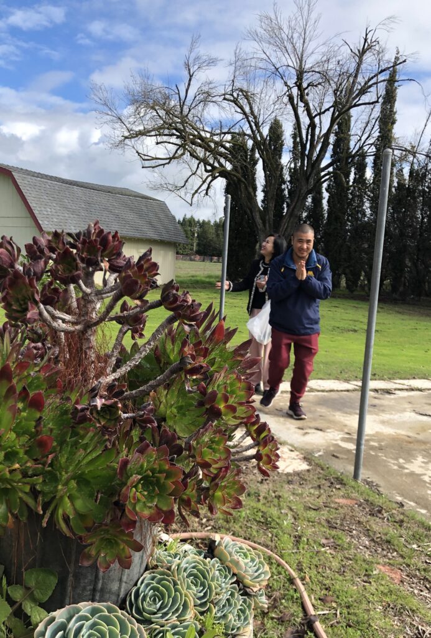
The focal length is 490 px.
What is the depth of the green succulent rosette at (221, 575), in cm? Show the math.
Edges: (216, 558), (221, 594)
Actual size ≈ 13.5 cm
Apparent size = sqrt((221 - 216)^2 + (594 - 558)^2) = 36 px
Depth = focal length * actual size / apparent size = 490 * 13.5 / 36 = 183.8 cm
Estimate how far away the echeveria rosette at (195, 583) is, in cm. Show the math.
Edges: (175, 561), (207, 608)
Actual size ≈ 19.7 cm
Apparent size = sqrt((207 - 175)^2 + (608 - 561)^2) = 57 px
Depth = focal length * actual size / apparent size = 490 * 19.7 / 57 = 169.4 cm
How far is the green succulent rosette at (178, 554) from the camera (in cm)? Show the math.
Edges: (148, 567), (203, 551)
Actual size ≈ 21.3 cm
Apparent size = sqrt((203 - 148)^2 + (567 - 551)^2) = 57 px
Depth = focal length * actual size / apparent size = 490 * 21.3 / 57 = 183.1 cm
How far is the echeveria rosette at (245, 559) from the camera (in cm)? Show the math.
Edges: (220, 537), (266, 584)
Actual size ≈ 25.5 cm
Apparent size = sqrt((266 - 220)^2 + (584 - 537)^2) = 66 px
Depth = focal length * actual size / apparent size = 490 * 25.5 / 66 = 189.3 cm
